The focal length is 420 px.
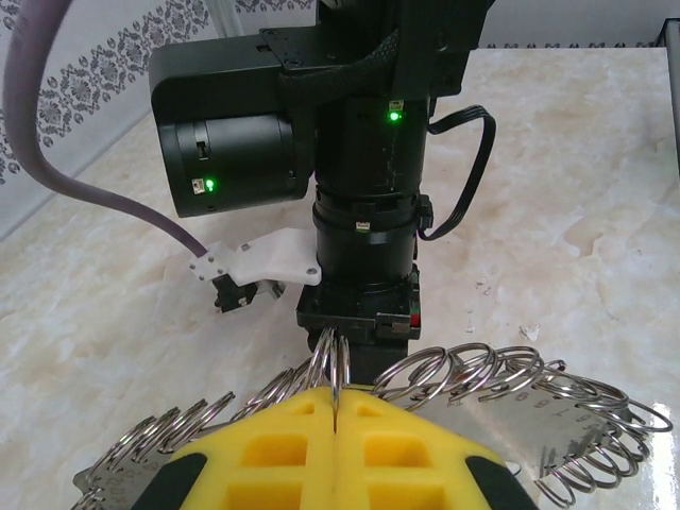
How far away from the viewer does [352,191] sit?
0.628 feet

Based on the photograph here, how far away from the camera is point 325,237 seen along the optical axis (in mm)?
215

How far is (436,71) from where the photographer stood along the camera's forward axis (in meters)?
0.150

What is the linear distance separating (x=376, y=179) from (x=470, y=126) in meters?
0.354

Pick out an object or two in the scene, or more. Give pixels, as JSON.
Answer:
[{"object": "keyring", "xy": [478, 368]}]

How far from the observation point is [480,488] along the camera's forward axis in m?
0.056

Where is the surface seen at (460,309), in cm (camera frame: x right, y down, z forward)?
(10.2, 4.1, 33.4)

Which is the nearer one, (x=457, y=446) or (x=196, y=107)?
(x=457, y=446)

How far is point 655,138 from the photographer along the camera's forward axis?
41.7 centimetres

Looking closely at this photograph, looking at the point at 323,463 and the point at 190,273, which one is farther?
the point at 190,273

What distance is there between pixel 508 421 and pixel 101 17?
0.757 meters

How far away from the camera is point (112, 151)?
61.7cm

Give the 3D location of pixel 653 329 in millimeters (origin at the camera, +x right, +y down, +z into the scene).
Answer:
(228, 51, 293)

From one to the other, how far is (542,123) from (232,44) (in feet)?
1.357

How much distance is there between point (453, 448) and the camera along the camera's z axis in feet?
0.216

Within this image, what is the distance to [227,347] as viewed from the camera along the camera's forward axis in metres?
0.352

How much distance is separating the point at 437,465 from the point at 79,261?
0.501 m

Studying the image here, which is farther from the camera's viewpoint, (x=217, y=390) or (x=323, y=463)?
(x=217, y=390)
